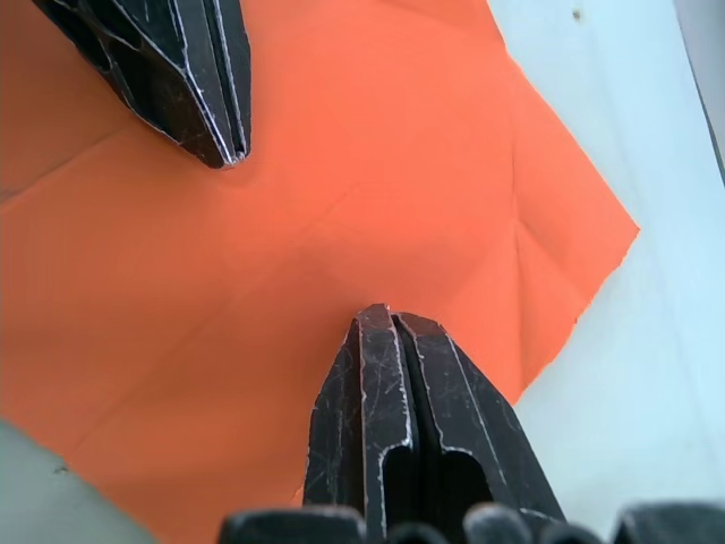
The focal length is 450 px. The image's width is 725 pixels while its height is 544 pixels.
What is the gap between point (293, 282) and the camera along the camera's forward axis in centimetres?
9.7

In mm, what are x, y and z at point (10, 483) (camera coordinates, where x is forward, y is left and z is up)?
(76, 61, -37)

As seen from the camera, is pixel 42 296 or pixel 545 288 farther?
pixel 545 288

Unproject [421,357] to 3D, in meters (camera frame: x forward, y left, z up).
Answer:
(0.074, -0.010, -0.015)

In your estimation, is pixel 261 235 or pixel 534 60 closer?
pixel 261 235

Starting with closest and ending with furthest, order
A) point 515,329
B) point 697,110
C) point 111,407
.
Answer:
point 111,407
point 515,329
point 697,110

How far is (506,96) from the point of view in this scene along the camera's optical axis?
0.13 metres

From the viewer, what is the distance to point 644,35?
170mm

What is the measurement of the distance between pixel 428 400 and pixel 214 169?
2.60 inches

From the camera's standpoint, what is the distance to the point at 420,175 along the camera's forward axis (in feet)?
0.37

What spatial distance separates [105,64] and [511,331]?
4.34 inches

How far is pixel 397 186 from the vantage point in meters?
0.11

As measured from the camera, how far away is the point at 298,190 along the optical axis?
100 millimetres

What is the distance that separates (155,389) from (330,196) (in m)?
0.06

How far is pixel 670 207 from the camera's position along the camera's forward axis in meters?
0.17

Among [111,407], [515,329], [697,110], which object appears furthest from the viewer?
[697,110]

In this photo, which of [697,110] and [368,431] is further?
[697,110]

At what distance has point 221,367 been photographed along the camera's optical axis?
89mm

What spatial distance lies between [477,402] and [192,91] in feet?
0.24

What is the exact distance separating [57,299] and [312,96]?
2.74 inches

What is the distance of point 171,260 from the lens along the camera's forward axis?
87 millimetres

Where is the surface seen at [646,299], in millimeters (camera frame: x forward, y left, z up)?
(153, -99, -11)

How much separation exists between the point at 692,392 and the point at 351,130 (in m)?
0.16
